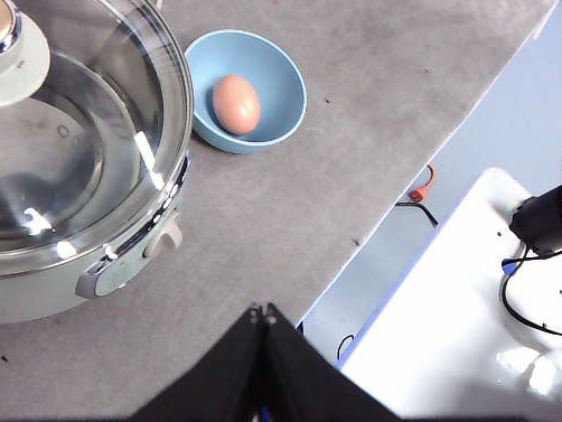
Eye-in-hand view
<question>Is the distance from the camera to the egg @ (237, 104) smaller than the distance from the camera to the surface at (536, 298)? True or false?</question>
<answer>true</answer>
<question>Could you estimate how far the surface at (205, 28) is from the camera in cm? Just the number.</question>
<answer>53.5</answer>
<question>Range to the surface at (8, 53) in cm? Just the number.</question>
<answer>25.4</answer>
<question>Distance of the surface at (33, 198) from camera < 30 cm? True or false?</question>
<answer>false</answer>
